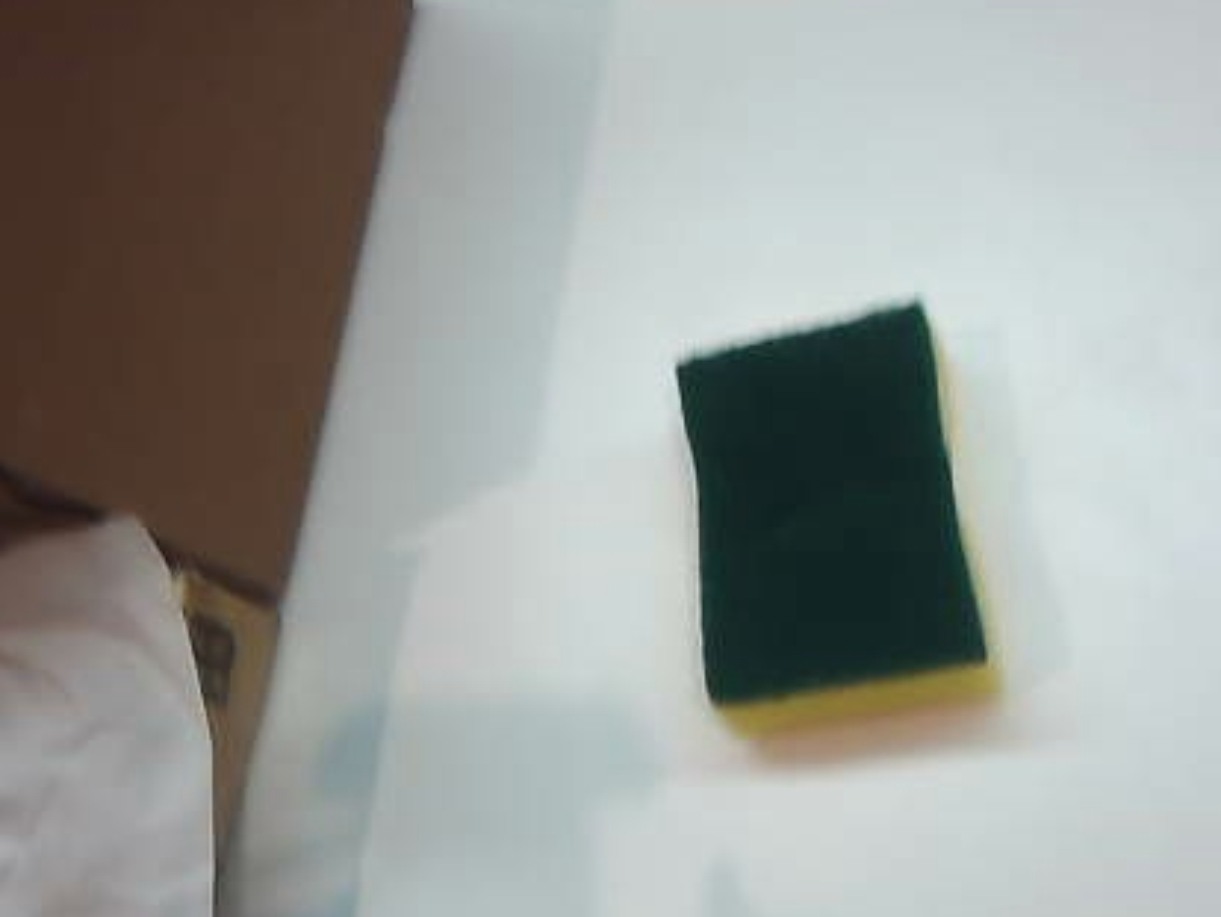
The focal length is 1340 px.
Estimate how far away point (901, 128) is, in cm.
40.6
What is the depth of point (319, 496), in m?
0.43
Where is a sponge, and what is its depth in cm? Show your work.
Position in the image: (836, 567)
Edge pixels: (788, 335), (857, 715)
Size in pixels = √((857 - 788)² + (715 - 335)²) = 386 px
True size ≈ 10.3 cm
Distance = focal length × true size / size in pixels = 1340 × 10.3 / 386 = 35.8 cm
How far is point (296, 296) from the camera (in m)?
0.42
